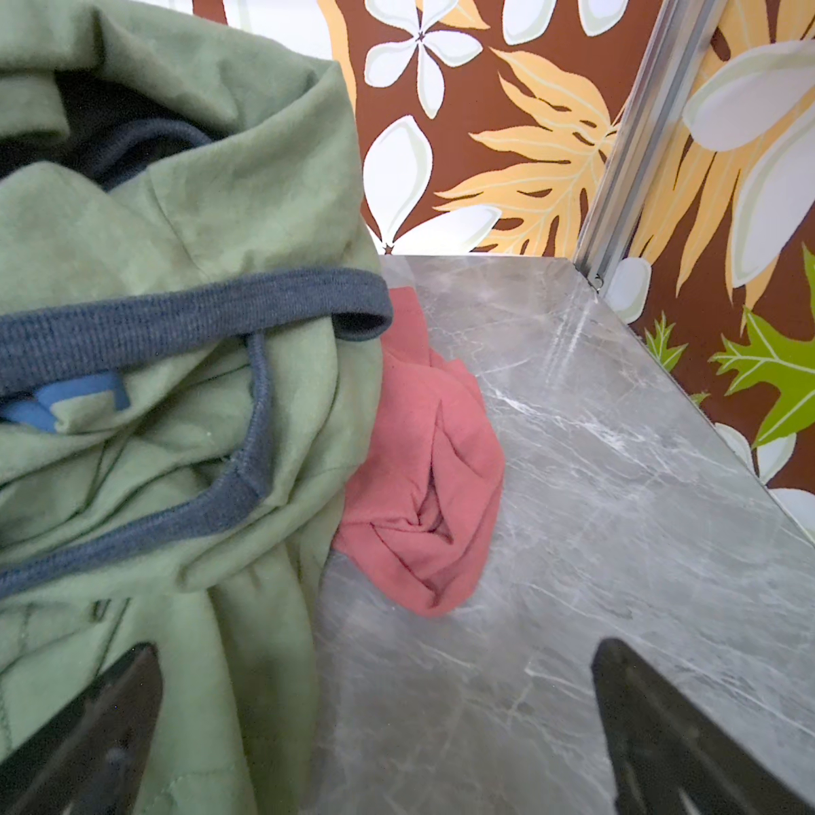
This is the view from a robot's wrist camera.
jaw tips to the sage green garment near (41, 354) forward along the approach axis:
4 cm
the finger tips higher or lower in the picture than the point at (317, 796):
higher
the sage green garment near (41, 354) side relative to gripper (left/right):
left
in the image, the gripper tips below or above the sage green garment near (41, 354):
below
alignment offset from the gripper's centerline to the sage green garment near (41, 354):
left by 8 cm, up by 5 cm
